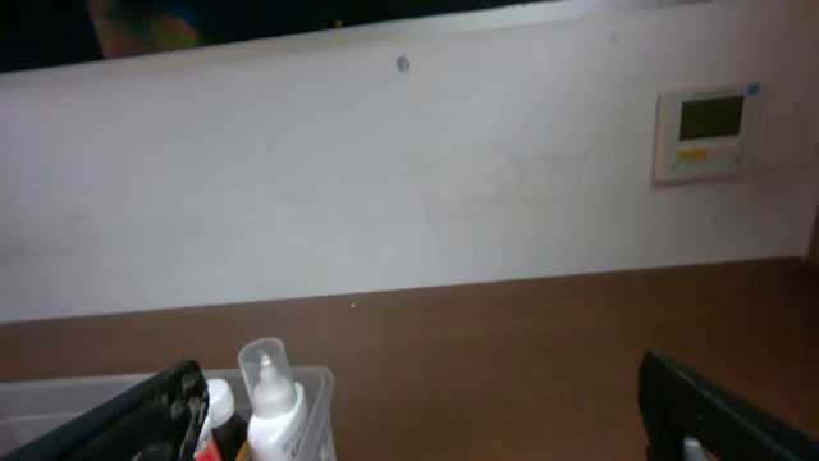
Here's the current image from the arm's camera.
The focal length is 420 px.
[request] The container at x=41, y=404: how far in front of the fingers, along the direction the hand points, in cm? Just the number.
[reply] 18.6
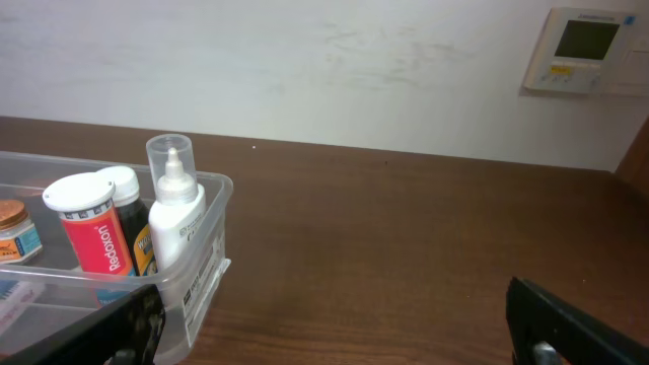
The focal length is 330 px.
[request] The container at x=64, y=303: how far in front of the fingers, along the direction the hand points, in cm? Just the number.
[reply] 9.1
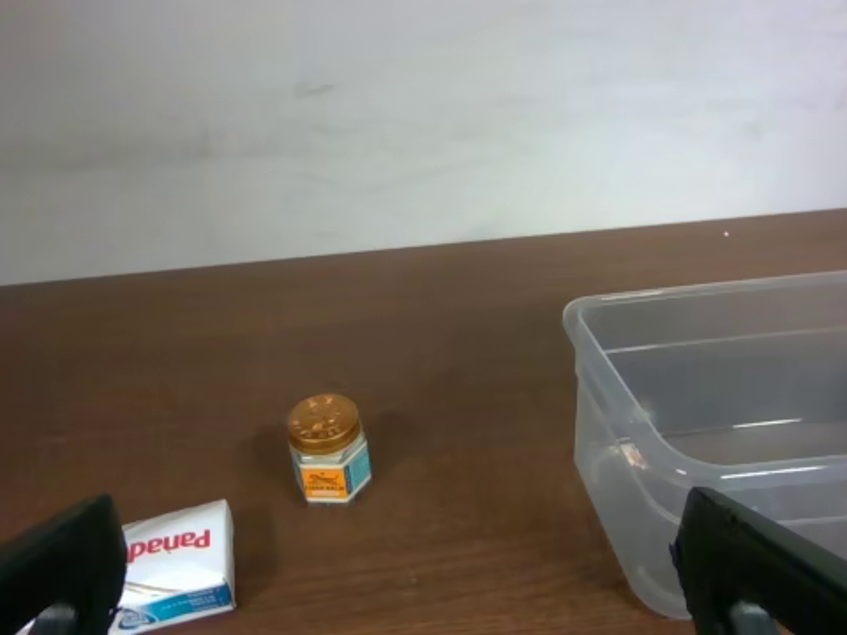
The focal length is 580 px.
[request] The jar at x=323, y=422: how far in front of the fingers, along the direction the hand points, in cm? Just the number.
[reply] 17.3
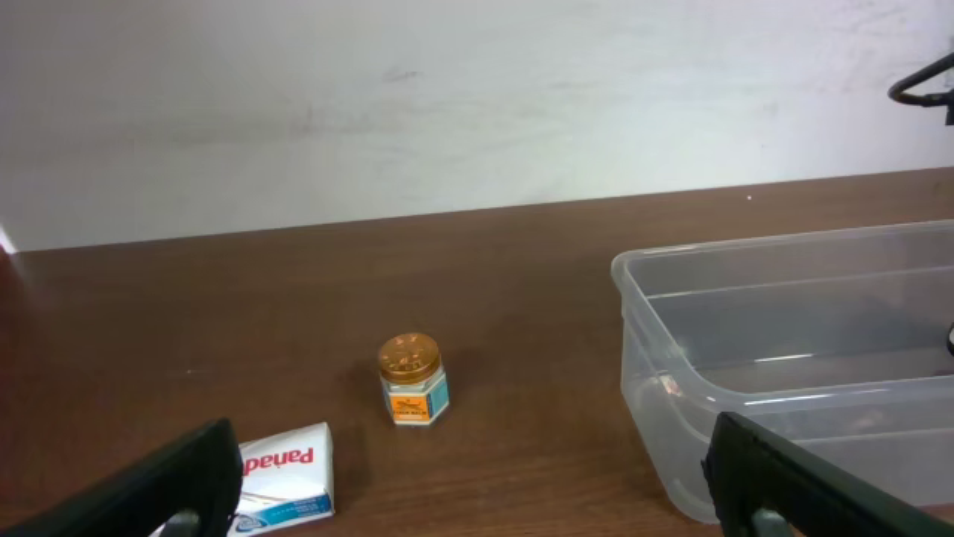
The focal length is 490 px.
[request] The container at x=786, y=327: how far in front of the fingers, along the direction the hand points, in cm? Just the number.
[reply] 20.4
